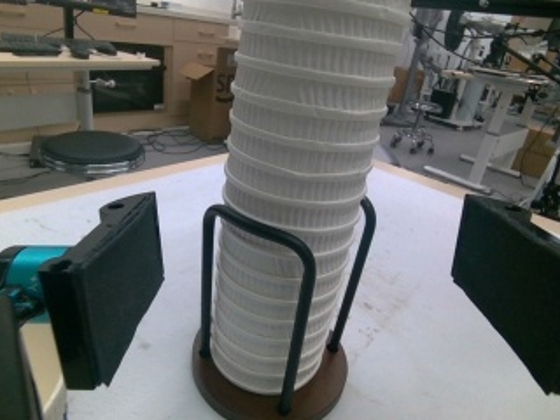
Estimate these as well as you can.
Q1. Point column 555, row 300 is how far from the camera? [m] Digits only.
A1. 0.070

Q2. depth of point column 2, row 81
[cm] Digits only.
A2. 172.9

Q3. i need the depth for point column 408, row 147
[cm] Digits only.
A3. 360.6

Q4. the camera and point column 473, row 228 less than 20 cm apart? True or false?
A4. True

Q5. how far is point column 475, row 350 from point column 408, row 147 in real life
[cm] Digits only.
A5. 353.0

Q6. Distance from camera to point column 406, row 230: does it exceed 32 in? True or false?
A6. False

